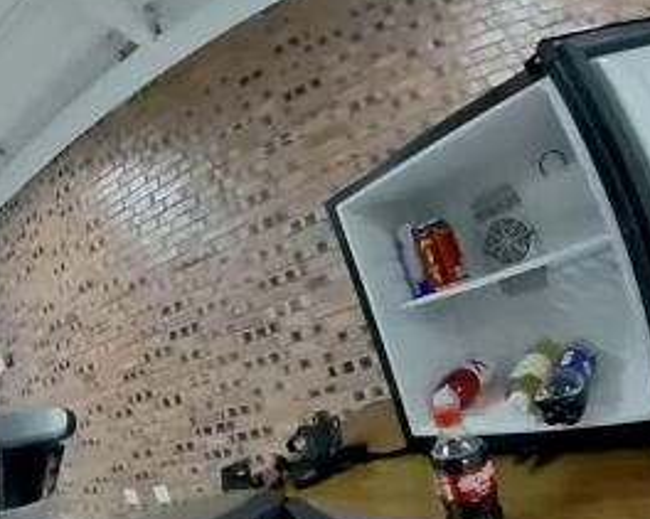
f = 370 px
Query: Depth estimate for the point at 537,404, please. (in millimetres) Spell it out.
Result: Four hundred thirty-five millimetres.
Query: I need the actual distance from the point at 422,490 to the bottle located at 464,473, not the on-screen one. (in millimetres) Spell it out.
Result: Two hundred eighteen millimetres.
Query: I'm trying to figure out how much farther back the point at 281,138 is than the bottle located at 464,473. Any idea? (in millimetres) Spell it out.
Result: One thousand two hundred sixty-six millimetres.
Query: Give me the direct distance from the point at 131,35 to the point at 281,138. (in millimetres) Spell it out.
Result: One thousand one hundred thirty-three millimetres.
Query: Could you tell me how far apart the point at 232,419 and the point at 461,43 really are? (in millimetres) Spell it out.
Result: One thousand nine hundred three millimetres.
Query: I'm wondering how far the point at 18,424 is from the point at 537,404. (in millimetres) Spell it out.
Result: Five hundred eighty millimetres.
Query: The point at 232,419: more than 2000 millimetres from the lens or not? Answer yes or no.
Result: No.
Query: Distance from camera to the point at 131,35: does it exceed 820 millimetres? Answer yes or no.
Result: Yes.
